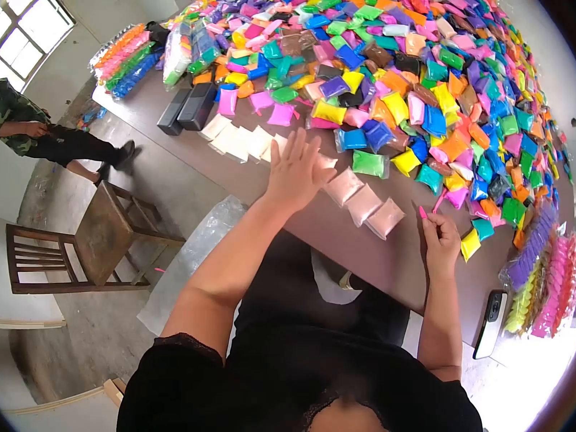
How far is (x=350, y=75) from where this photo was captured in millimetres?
414

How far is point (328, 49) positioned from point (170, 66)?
466 millimetres

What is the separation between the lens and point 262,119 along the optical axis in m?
0.473

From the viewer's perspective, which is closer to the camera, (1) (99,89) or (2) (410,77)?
(2) (410,77)

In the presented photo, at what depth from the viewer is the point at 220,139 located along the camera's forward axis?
0.466m

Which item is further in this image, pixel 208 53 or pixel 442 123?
pixel 208 53

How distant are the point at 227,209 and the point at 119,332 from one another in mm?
1158

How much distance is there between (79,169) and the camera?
1027 millimetres

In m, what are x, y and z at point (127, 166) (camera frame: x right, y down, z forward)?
(-1.134, -0.348, 1.238)

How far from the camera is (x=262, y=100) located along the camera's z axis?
466mm

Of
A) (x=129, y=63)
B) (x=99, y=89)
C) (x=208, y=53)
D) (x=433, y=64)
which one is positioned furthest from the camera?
(x=99, y=89)

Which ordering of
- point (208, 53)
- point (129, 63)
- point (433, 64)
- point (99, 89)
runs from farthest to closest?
point (99, 89) → point (129, 63) → point (208, 53) → point (433, 64)

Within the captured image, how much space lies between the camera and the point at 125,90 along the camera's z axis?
0.559m

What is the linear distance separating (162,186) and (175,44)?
3.048ft

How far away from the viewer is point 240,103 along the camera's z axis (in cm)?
49.5

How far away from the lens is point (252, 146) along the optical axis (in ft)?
1.471

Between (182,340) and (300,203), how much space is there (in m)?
0.279

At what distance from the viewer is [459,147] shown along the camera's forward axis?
0.344 meters

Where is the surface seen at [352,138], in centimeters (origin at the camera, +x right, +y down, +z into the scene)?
(13.5, -15.9, 42.8)

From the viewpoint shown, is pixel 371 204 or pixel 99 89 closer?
pixel 371 204

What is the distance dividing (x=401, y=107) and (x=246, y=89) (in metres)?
0.362

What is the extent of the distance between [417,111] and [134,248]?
1.505 meters

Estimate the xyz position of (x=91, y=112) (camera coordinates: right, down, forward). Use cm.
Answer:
(-202.0, -106.6, 140.8)
